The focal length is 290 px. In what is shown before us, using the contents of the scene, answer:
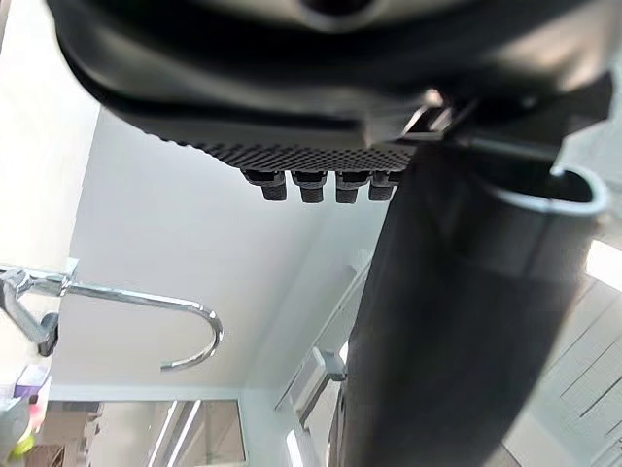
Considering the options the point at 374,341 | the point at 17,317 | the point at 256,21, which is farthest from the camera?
the point at 17,317

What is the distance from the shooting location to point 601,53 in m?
0.038

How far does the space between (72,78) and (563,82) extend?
0.867 meters

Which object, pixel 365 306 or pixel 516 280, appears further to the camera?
pixel 365 306

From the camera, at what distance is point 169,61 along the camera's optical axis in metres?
0.042

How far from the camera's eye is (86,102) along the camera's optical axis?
2.470 feet

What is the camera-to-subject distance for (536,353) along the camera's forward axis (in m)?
0.049

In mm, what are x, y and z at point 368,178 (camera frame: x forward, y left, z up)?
(115, -18, 27)

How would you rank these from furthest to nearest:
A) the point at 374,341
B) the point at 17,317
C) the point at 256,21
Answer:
the point at 17,317 → the point at 374,341 → the point at 256,21

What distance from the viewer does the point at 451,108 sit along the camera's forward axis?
4.6 cm

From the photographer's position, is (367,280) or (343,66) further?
(367,280)

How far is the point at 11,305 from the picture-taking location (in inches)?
15.44

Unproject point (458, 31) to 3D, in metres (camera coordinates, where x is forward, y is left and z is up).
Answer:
(0.036, -0.017, 0.027)

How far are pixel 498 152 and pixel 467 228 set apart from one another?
0.040 ft

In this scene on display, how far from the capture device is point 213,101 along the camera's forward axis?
4.6 centimetres

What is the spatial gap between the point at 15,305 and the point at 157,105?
54.2 centimetres

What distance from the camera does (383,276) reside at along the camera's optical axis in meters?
0.062

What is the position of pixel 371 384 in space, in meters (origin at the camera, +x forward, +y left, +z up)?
(0.064, -0.010, -0.030)

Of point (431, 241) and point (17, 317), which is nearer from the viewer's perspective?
point (431, 241)

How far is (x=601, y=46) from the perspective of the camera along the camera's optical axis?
0.037 metres

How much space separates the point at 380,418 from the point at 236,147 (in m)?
0.067

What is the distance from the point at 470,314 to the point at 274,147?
51 mm

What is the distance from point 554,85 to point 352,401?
74mm
